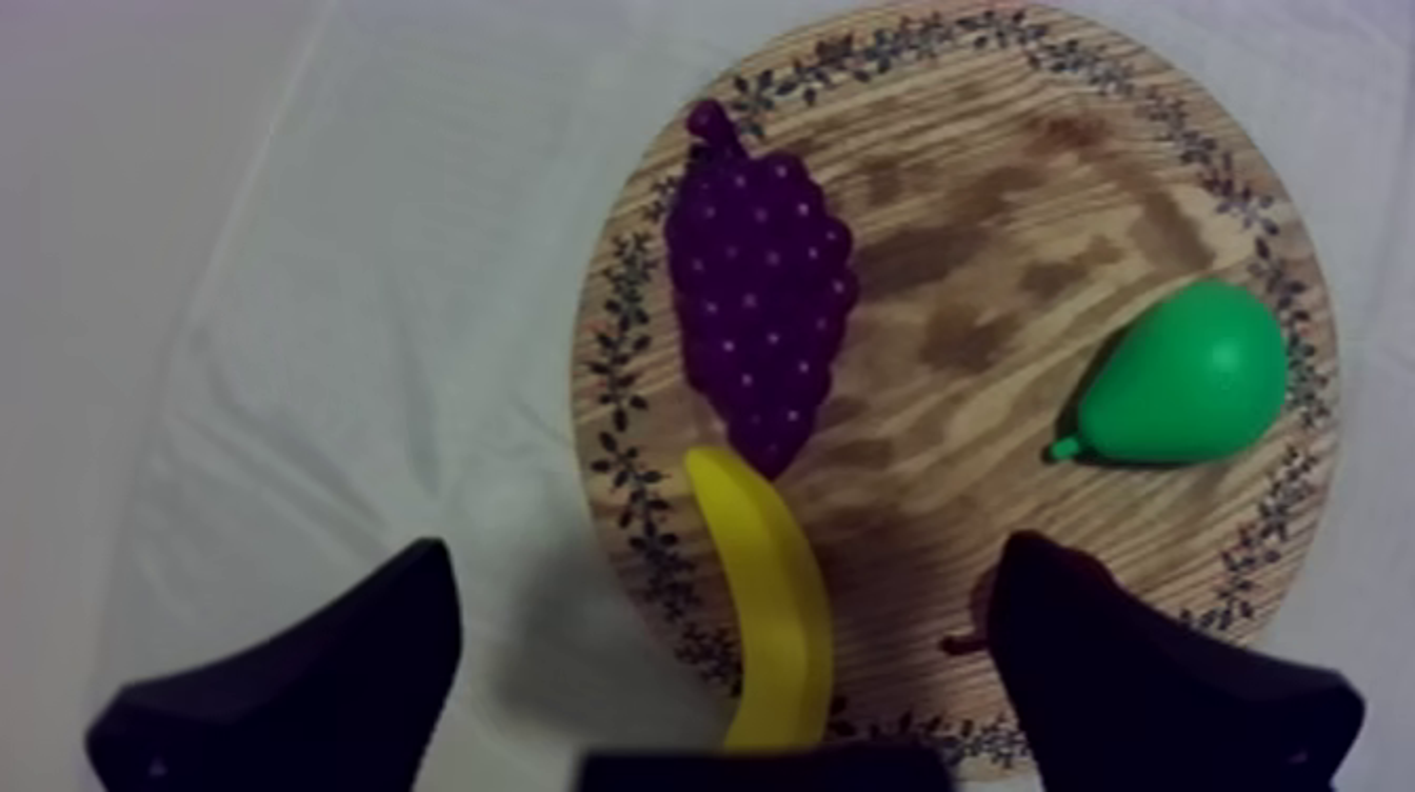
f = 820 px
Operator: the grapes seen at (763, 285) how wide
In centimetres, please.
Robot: Best guess: 6.6 cm.
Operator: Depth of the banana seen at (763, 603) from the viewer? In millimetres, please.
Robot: 284 mm or so.
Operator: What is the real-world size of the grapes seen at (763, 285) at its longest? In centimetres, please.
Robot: It's 11.9 cm long.
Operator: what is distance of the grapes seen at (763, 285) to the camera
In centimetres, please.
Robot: Somewhere near 28.0 cm.
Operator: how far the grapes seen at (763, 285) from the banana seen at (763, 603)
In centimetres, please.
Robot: Just about 11.2 cm.
